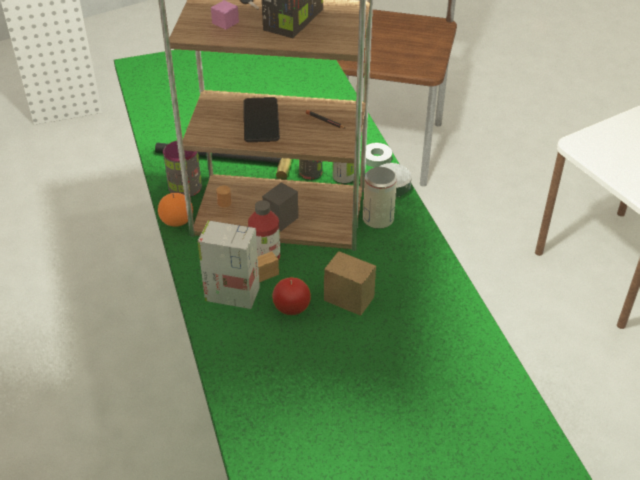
[INFO] estimated depth of the can @ (379, 197) (feet): 6
[INFO] camera depth of the cylinder @ (224, 196) (feet): 6
[INFO] measured depth of the point at (201, 167) (feet): 7
[INFO] the point at (334, 285) distance from lens (feet): 6
[INFO] camera range to the point at (114, 255) (feet): 10
[INFO] depth at the point at (467, 37) (feet): 13
[INFO] Euclidean the cylinder @ (224, 196)–the can @ (379, 197) (feet): 1
[INFO] nearer to lens (the point at (171, 312) / the point at (345, 282)): point at (345, 282)
